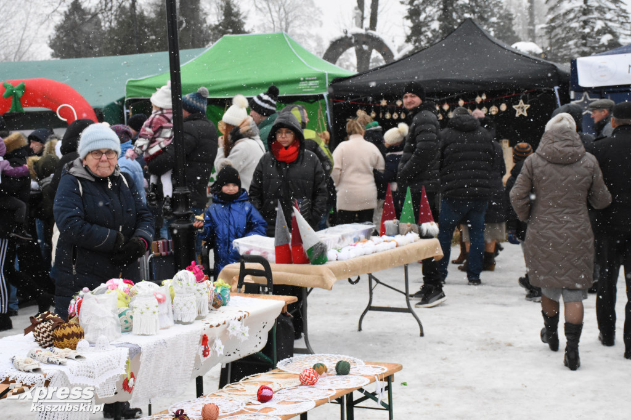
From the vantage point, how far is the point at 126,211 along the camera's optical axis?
13.9 feet

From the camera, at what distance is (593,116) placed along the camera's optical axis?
7.66m

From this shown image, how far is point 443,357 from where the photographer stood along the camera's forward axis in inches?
212

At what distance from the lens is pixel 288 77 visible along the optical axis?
11039 mm

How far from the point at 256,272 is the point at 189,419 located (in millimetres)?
1775

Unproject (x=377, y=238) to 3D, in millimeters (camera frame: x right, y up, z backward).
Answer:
(494, -224, -5609)

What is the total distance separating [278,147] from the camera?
611cm

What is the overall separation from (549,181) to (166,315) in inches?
120

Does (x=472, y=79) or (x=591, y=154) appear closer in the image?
(x=591, y=154)

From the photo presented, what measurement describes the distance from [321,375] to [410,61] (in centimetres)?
807

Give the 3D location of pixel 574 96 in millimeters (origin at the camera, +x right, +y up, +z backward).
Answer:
(3556, 1556, -9672)

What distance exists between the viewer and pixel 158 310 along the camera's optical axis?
3150 mm

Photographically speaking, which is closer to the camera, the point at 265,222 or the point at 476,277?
the point at 265,222

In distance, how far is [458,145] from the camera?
7.74 meters

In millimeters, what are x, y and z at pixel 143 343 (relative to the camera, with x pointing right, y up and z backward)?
(-722, -562, -2949)

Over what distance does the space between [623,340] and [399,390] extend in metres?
2.21

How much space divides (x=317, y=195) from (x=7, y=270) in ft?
10.3

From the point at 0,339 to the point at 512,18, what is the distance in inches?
1416

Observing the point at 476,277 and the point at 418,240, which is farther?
the point at 476,277

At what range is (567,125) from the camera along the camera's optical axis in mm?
5016

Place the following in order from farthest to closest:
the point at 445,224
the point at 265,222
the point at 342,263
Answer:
the point at 445,224 → the point at 265,222 → the point at 342,263

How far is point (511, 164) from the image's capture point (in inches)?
494

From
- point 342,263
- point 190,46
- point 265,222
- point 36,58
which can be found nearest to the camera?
point 342,263
